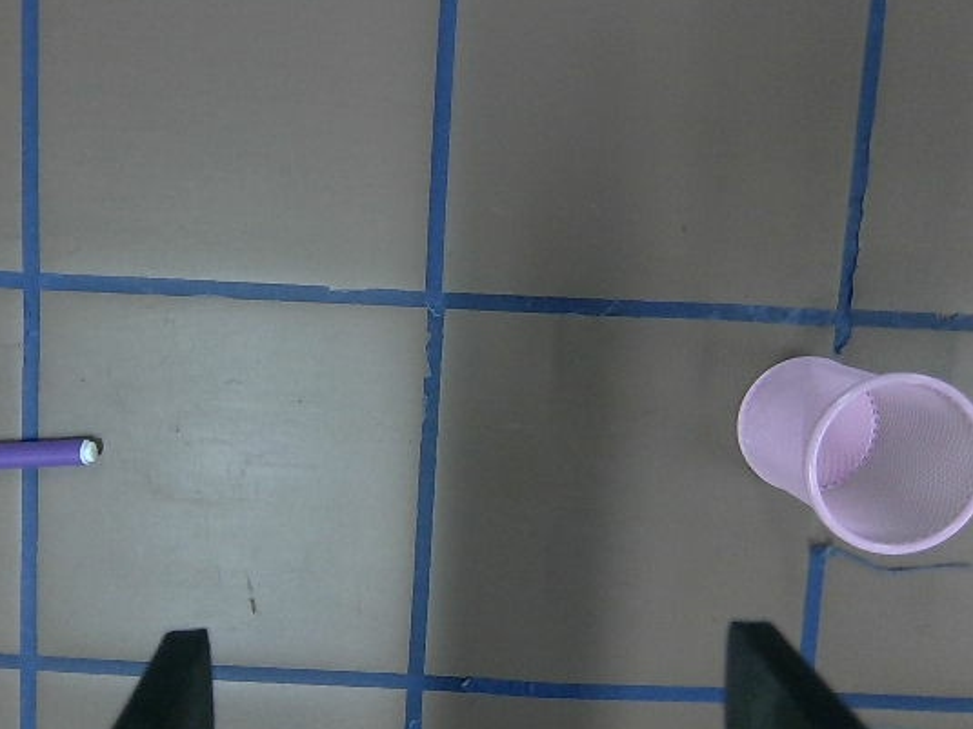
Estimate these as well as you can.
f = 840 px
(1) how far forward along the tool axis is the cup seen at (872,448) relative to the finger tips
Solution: Approximately 0.335m.
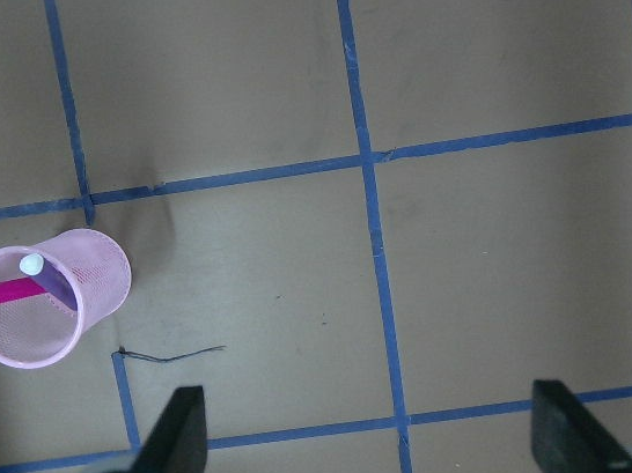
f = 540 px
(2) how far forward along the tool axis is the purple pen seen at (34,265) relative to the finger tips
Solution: Approximately 0.197m.
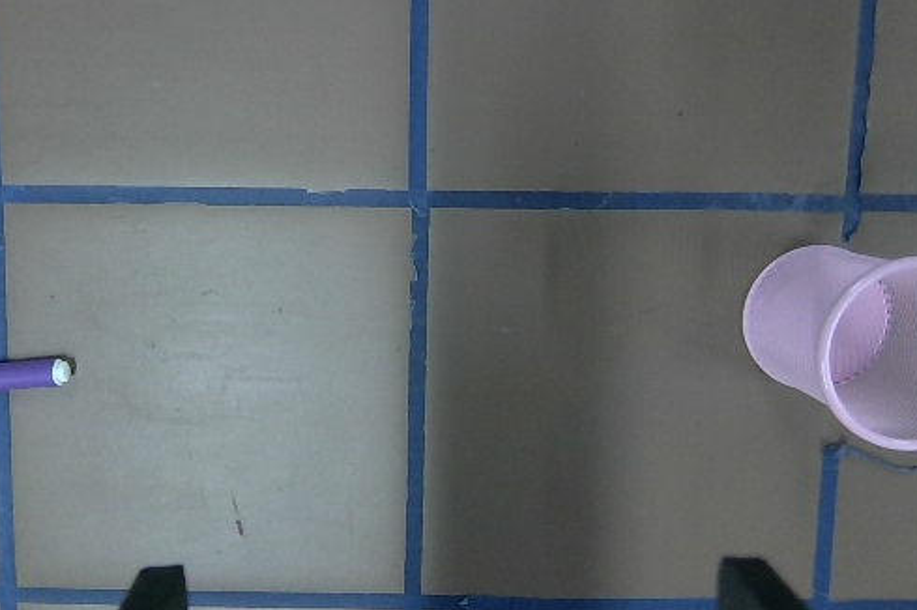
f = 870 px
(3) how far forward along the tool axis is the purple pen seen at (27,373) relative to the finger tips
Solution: Approximately 0.326m.
